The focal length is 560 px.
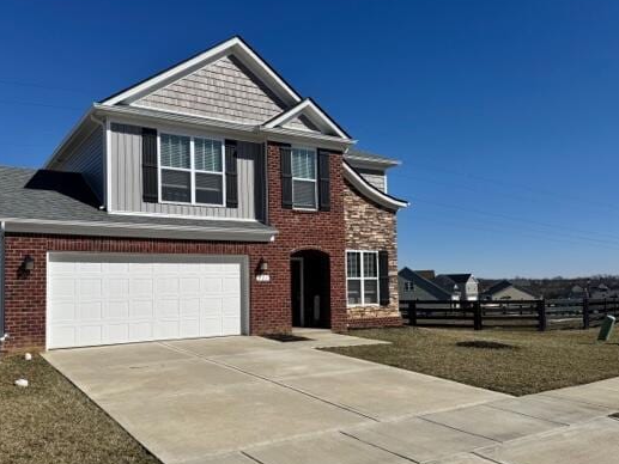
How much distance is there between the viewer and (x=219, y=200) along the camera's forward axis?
50.0 feet

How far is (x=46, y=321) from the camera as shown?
11.8m

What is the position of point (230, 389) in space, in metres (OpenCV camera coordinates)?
(-1.23, 2.44, 8.55)

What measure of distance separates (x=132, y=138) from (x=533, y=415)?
10.9 metres

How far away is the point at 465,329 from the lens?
21.5 m

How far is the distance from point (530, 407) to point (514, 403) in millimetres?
263

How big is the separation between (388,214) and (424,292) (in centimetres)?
4590

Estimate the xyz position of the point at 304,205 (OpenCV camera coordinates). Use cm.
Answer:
(-15, -79, 1655)

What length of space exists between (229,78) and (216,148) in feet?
7.54

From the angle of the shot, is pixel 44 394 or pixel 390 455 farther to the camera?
pixel 44 394

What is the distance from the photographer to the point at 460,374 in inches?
397

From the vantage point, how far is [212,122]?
1501 cm

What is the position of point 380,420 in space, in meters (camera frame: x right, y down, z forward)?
(0.88, 2.35, 6.93)

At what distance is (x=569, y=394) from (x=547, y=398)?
0.63 m

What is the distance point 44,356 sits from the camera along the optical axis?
11.2m

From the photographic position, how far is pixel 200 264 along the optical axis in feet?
47.4

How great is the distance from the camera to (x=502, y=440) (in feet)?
20.3

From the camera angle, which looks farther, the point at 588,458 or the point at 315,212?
the point at 315,212

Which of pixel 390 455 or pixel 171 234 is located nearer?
pixel 390 455

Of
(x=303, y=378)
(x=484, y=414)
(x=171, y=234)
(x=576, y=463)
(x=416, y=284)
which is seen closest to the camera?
(x=576, y=463)

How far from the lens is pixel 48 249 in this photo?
12.0m

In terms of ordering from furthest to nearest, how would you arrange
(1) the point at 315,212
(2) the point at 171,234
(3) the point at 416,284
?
1. (3) the point at 416,284
2. (1) the point at 315,212
3. (2) the point at 171,234

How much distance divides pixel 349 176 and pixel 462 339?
616cm
